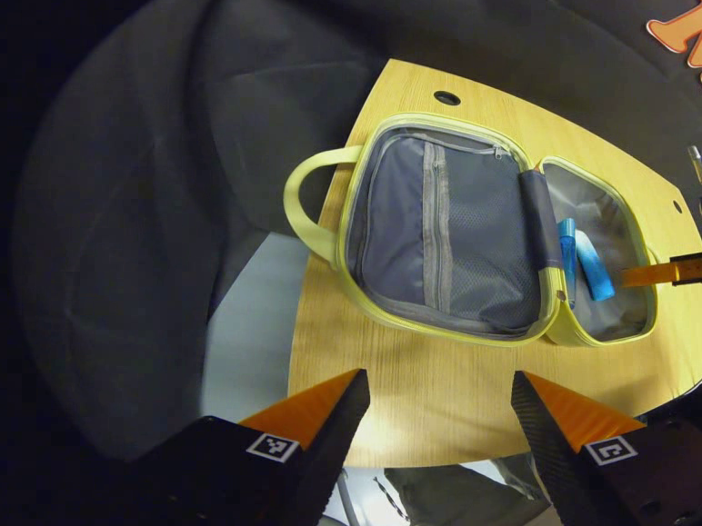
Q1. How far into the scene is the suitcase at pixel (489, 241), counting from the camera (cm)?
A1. Approx. 29.6 centimeters.

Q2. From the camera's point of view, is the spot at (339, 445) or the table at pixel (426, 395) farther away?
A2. The table at pixel (426, 395).

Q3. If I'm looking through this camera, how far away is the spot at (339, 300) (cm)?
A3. Approx. 29.5 centimeters.

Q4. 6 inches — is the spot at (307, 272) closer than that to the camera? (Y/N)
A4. N.

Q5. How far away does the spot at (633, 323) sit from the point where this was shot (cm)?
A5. Approx. 27.1 centimeters.

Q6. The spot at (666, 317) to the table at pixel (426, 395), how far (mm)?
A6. Approx. 547 millimeters.

